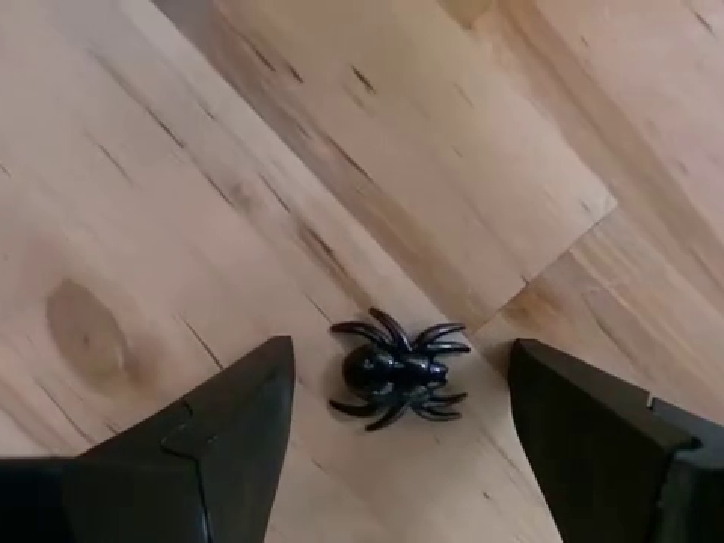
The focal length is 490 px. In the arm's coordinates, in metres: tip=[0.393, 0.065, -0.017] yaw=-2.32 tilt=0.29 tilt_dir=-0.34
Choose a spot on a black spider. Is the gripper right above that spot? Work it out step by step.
Black spider: at (395, 370)
Where the gripper would land: (407, 353)
Error right in the picture: about -0.002 m
Error up in the picture: about -0.001 m
Picture right, in the arm's axes = (cos(yaw), sin(yaw)) = (cos(-2.32), sin(-2.32)) = (-0.681, -0.732)
Picture up, in the arm's axes = (-sin(yaw), cos(yaw)) = (0.732, -0.681)
Move = error right * picture right + error up * picture up = -0.002 * (-0.681, -0.732) + (-0.001) * (0.732, -0.681) = (0.001, 0.002) m
Goal = tip + move = (0.393, 0.065) + (0.001, 0.002) = (0.394, 0.067) m
Distance to move = sqrt(0.001^2 + 0.002^2) = 0.002 m
Lined up (within 0.02 m)? 0.002 < 0.02, so yes
